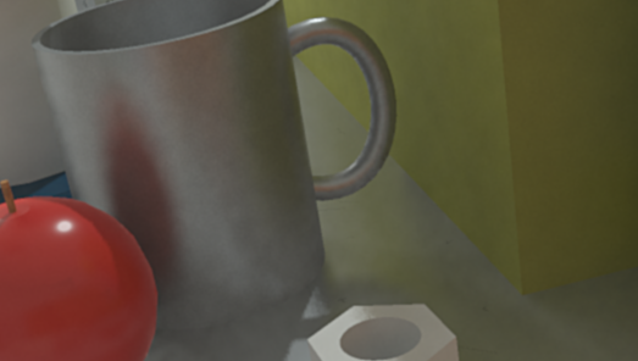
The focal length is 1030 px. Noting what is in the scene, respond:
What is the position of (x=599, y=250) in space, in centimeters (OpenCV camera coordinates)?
(9.5, 2.4, 36.0)

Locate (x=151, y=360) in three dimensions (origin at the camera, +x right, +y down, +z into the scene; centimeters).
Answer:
(-5.8, 6.2, 35.4)

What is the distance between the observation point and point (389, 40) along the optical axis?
451 mm

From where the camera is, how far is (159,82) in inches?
13.20

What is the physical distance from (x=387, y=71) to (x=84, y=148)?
117 mm

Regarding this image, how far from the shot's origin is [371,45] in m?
0.387

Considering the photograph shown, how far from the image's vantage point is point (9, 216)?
0.311 metres

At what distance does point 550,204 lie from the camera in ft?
1.145

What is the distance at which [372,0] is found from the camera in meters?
0.463

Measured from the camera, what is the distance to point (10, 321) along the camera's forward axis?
11.42 inches

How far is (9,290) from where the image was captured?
0.956 feet
